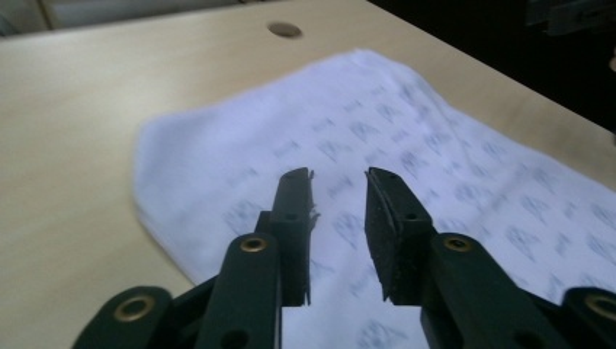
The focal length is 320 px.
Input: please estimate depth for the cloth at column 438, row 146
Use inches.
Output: approximately 13.2 inches
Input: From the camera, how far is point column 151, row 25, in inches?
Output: approximately 14.8 inches
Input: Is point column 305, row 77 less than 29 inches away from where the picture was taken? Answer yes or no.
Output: yes
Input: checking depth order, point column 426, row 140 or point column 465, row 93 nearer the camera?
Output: point column 426, row 140
